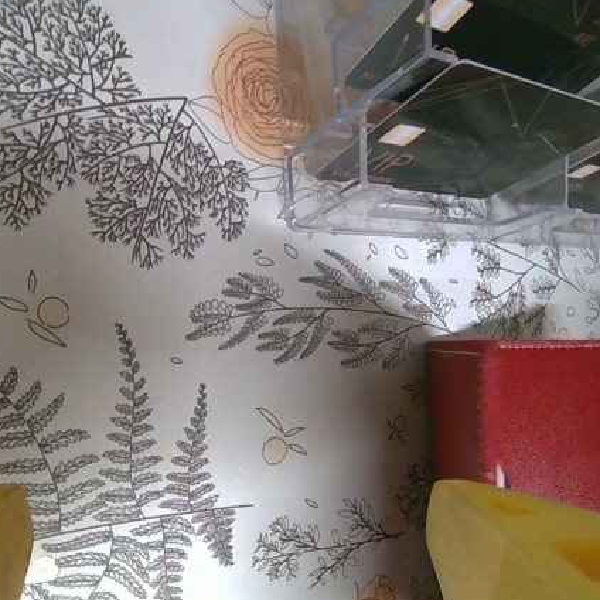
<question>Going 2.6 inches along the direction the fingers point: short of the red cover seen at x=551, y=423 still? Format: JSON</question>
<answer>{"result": true}</answer>
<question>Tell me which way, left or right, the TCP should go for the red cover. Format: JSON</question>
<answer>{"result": "right"}</answer>
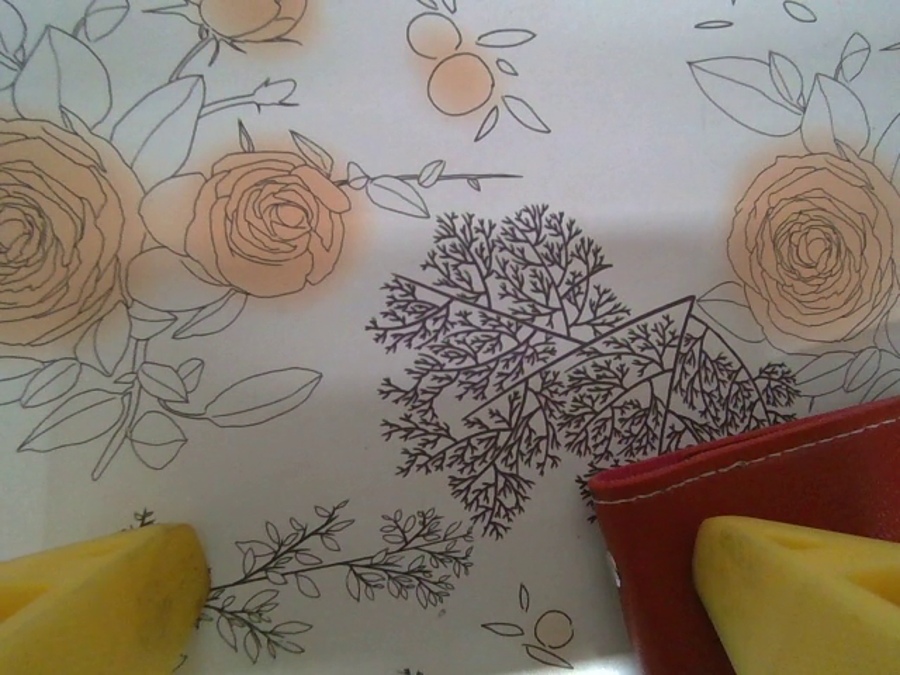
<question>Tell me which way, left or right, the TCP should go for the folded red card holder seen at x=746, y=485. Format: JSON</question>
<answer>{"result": "right"}</answer>
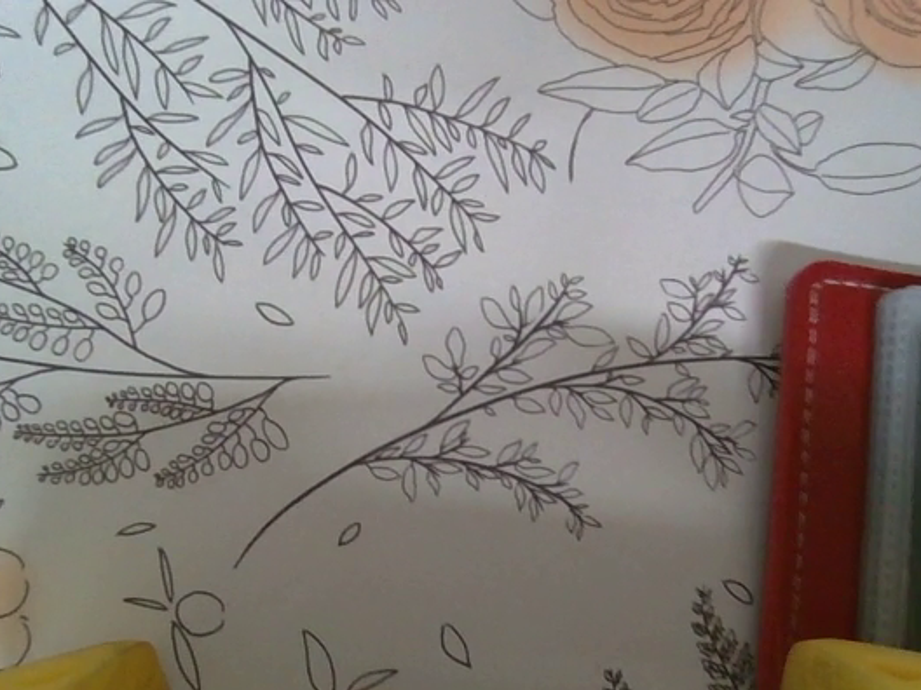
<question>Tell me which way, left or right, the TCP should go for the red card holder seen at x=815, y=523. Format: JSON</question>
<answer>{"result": "right"}</answer>
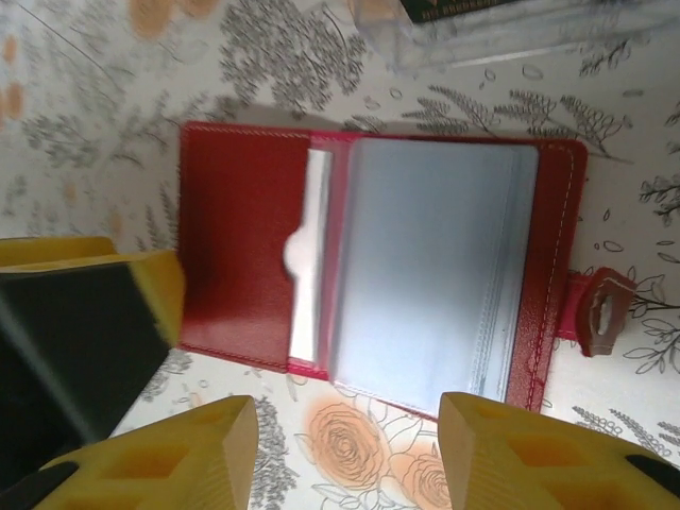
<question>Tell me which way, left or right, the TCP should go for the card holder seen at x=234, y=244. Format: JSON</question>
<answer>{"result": "left"}</answer>
